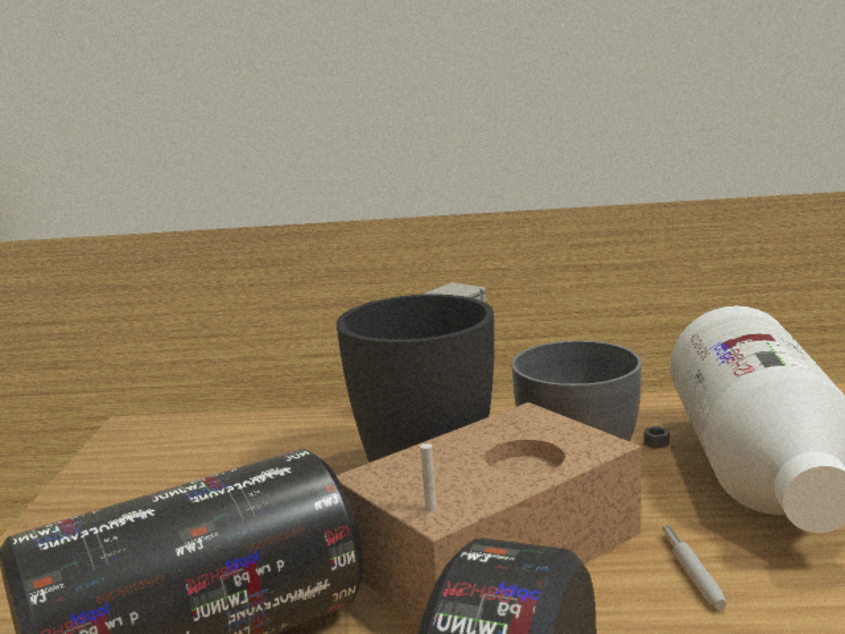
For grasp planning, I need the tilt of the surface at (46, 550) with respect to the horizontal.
15 degrees.
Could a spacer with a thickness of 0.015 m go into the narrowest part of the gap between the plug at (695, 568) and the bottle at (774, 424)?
Yes.
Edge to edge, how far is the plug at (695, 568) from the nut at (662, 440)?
0.090 m.
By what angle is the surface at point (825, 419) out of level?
42 degrees.
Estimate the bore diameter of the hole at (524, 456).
0.035 m.
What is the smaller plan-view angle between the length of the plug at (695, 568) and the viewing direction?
5 degrees.
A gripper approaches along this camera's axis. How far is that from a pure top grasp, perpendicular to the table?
73 degrees.
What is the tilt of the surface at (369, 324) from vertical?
2 degrees.
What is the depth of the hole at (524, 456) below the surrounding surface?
0.008 m.
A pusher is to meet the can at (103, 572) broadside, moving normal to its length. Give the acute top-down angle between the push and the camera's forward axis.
31 degrees.
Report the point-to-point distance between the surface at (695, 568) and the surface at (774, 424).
0.071 m.
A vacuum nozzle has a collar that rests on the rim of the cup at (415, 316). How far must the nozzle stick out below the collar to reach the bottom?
0.080 m.
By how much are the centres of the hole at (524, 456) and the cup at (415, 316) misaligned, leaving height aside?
0.091 m.
